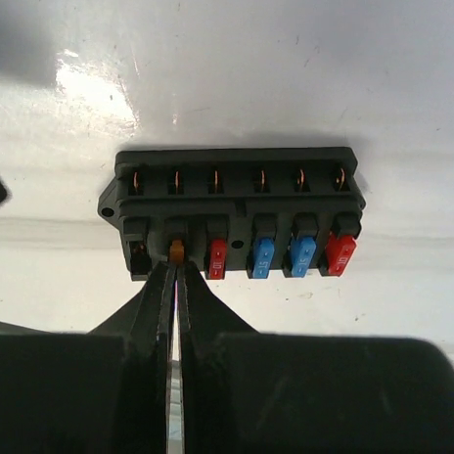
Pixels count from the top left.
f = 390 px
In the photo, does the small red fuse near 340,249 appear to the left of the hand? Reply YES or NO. NO
